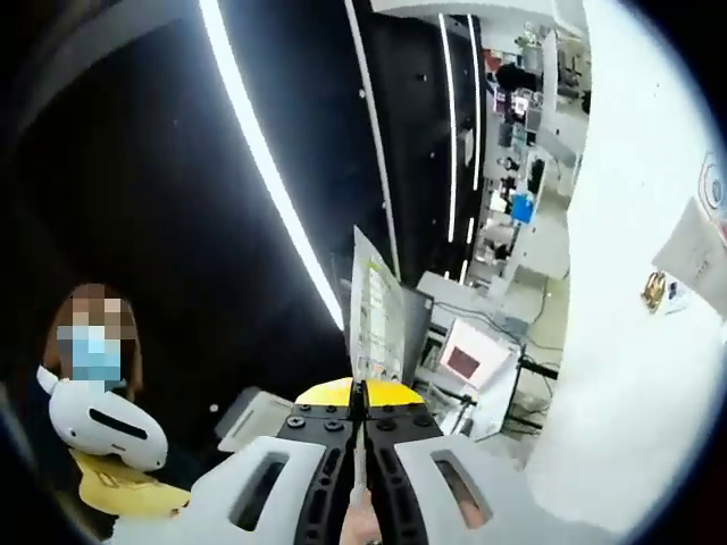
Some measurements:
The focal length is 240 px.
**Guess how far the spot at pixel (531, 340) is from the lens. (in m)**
About 2.78 metres from the camera.

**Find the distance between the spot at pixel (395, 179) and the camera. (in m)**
Roughly 3.20 metres.

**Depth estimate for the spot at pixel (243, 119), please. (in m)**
The spot at pixel (243, 119) sits about 1.23 metres away.

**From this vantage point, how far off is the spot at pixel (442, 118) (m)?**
3.65 metres, roughly.

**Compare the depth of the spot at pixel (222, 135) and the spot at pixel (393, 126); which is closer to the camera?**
The spot at pixel (222, 135) is nearer.

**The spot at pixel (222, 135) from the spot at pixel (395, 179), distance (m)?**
It's about 2.41 metres.

